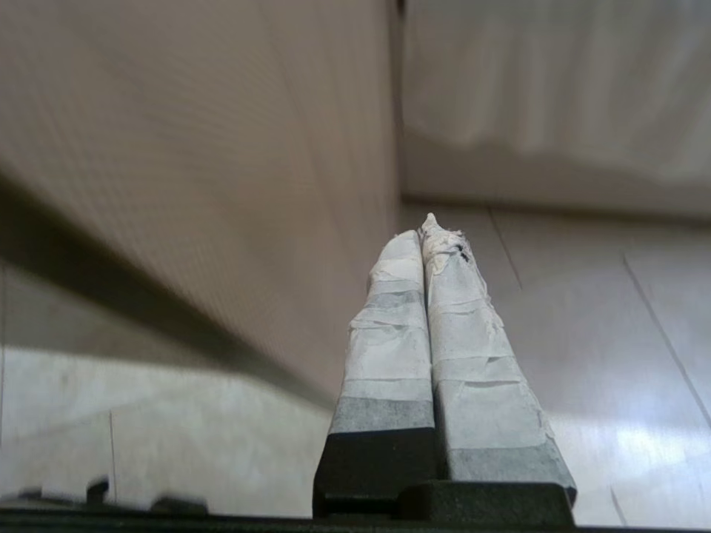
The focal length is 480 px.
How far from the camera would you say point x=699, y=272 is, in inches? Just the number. 31.6
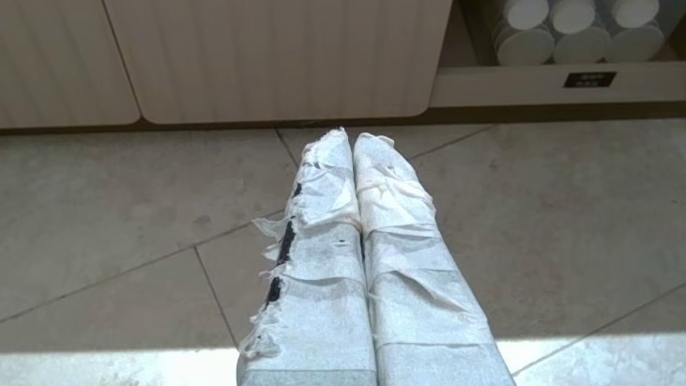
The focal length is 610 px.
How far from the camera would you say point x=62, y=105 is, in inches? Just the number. 33.8
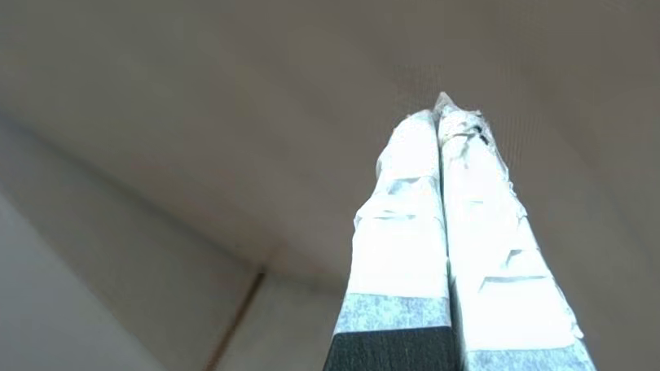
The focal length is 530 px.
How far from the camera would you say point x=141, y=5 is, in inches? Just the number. 17.7
